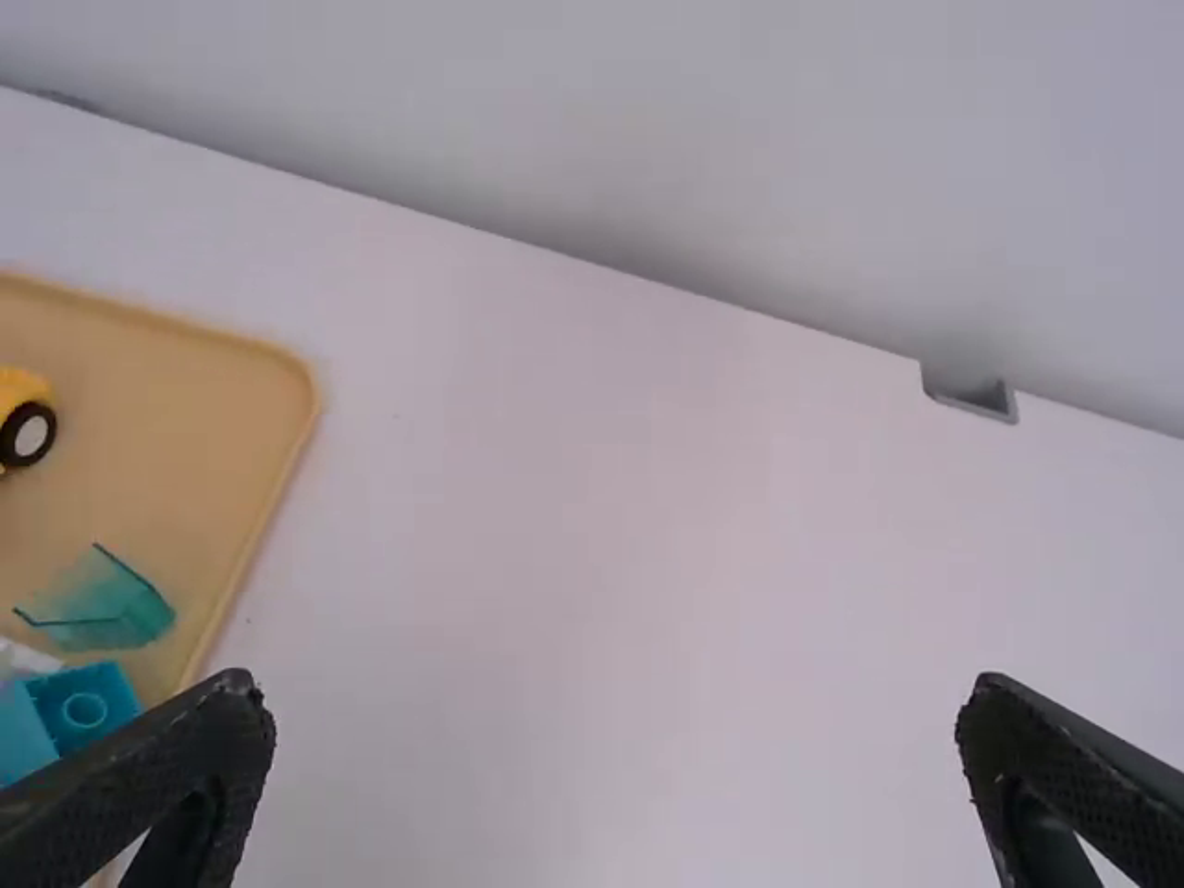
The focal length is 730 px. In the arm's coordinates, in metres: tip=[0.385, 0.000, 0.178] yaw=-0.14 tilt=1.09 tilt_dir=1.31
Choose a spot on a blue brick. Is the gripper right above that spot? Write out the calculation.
Blue brick: pixel (80, 707)
Where the gripper would land: (478, 869)
Gap right in the picture ≈ -0.141 m
Gap up in the picture ≈ 0.043 m
Picture right, in the arm's axes = (cos(yaw), sin(yaw)) = (cos(-0.14), sin(-0.14)) = (0.990, -0.140)
Picture up, in the arm's axes = (-sin(yaw), cos(yaw)) = (0.140, 0.990)
Move = gap right × picture right + gap up × picture up = -0.141 × (0.990, -0.140) + 0.043 × (0.140, 0.990) = (-0.134, 0.062) m
Goal = tip + move = (0.385, 0.000) + (-0.134, 0.062) = (0.251, 0.062) m
Length of the move = √((-0.134)² + 0.062²) = 0.148 m
Lined up (within 0.02 m)? 0.148 ≥ 0.02, so no
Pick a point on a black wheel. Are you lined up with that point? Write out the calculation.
Black wheel: pixel (21, 419)
Where the gripper would land: (478, 869)
Gap right in the picture ≈ -0.200 m
Gap up in the picture ≈ 0.150 m
Picture right, in the arm's axes = (cos(yaw), sin(yaw)) = (cos(-0.14), sin(-0.14)) = (0.990, -0.140)
Picture up, in the arm's axes = (-sin(yaw), cos(yaw)) = (0.140, 0.990)
Move = gap right × picture right + gap up × picture up = -0.200 × (0.990, -0.140) + 0.150 × (0.140, 0.990) = (-0.177, 0.176) m
Goal = tip + move = (0.385, 0.000) + (-0.177, 0.176) = (0.208, 0.176) m
Length of the move = √((-0.177)² + 0.176²) = 0.250 m
Lined up (within 0.02 m)? 0.250 ≥ 0.02, so no
